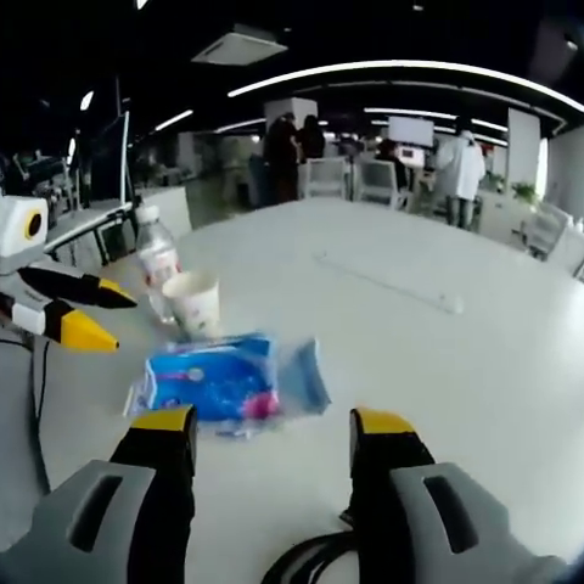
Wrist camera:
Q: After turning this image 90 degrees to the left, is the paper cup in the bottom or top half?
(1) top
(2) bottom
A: 2
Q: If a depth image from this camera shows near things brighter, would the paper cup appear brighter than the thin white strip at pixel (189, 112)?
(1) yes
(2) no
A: 1
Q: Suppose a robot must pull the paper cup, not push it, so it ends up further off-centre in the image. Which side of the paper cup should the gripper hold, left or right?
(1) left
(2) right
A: 1
